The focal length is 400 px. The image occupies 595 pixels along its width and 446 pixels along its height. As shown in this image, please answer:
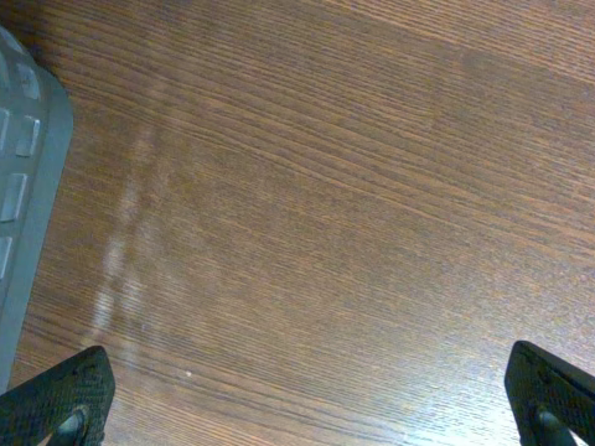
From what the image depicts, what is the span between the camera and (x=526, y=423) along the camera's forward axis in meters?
0.09

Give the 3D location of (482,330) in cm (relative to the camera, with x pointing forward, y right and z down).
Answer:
(24.9, 11.7, 6.8)

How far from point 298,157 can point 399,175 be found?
6.5cm

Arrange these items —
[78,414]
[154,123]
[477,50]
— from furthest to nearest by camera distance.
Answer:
[154,123], [477,50], [78,414]

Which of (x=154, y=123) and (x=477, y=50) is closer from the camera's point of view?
(x=477, y=50)

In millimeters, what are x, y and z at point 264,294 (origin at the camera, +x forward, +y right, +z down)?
(263, -21, 46)

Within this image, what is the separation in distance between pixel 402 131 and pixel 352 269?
0.300ft

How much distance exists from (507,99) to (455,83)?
0.03 metres

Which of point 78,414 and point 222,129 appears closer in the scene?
point 78,414

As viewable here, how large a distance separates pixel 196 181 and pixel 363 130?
11.2 cm

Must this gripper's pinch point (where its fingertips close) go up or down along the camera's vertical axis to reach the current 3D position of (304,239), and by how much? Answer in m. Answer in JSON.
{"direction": "up", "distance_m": 0.023}

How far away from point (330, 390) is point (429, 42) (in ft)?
0.75

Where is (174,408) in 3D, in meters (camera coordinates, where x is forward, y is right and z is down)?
(0.276, -0.084, 0.126)

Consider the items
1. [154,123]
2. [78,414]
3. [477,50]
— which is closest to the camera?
[78,414]

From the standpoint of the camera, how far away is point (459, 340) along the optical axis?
9.89 inches

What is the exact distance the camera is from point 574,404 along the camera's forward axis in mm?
70

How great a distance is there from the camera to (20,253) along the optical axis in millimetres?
252

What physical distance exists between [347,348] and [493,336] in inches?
3.65

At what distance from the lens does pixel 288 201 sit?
25.8 cm

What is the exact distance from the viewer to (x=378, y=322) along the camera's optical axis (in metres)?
0.26

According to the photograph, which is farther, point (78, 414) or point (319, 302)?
point (319, 302)

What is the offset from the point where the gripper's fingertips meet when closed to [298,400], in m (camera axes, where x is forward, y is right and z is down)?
(0.170, -0.002, 0.084)

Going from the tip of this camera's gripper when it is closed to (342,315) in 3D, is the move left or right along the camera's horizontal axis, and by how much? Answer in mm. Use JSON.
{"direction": "right", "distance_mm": 27}

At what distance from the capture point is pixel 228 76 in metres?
0.26

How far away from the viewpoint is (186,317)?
0.27 metres

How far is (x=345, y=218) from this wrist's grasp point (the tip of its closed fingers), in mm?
166

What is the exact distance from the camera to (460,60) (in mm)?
240
